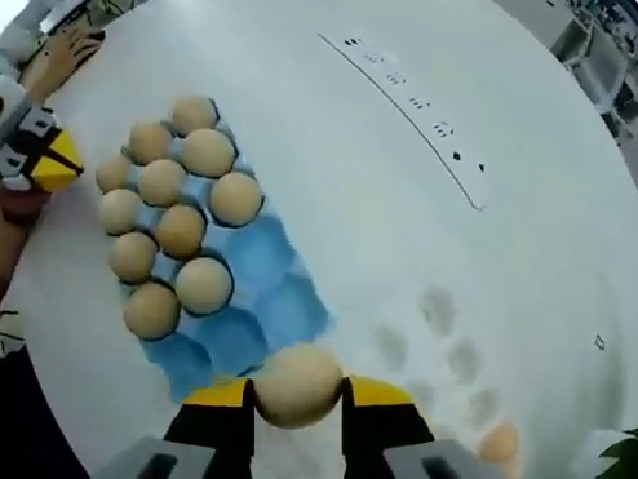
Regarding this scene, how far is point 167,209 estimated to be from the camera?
135 mm

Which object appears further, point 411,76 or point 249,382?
point 411,76

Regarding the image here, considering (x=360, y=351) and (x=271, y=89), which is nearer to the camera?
(x=360, y=351)

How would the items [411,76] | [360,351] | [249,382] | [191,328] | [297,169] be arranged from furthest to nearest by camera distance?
[411,76]
[297,169]
[360,351]
[191,328]
[249,382]

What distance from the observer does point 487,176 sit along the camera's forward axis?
18.2cm

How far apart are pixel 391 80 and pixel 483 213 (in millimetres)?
133

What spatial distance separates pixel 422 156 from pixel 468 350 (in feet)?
0.457

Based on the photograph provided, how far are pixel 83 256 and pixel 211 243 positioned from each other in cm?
14.4

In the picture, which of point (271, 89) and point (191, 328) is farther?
point (271, 89)

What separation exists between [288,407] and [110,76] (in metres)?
0.382

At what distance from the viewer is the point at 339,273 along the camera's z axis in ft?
0.539

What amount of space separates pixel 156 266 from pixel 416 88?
23.7cm

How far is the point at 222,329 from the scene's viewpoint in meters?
0.121

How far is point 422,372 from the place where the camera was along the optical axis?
15.0 cm

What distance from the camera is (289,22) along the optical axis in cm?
22.2

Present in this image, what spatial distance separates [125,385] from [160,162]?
0.164m

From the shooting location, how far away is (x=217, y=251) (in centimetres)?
13.4

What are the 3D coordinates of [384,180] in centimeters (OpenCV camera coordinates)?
(4.4, -4.0, 17.8)

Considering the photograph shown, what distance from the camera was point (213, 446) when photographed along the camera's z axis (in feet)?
0.184

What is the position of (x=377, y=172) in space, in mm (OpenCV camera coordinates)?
(40, -46, 180)

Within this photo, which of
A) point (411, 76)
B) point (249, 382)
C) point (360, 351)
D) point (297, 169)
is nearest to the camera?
point (249, 382)

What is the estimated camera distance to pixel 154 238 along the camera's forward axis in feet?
0.428

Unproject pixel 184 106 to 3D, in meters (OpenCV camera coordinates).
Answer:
(-0.089, -0.092, 0.152)
